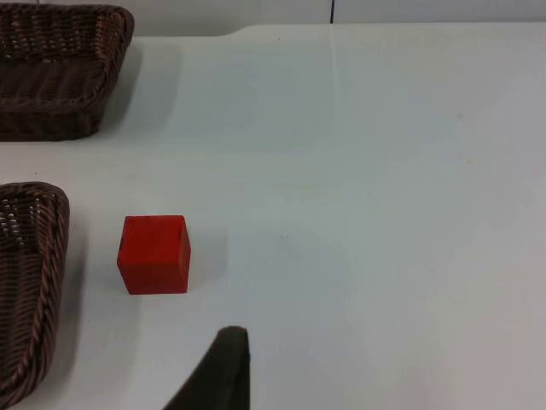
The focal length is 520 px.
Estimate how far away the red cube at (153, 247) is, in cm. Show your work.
Physical size: about 6.7 cm
Opposite edges: (153, 215), (153, 294)
Size in pixels = 294 - 215 = 79 px
Depth = focal length * physical size / size in pixels = 520 * 6.7 / 79 = 44.1 cm
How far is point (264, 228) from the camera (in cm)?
48.9
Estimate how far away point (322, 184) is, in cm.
52.6
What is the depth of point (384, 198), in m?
0.511
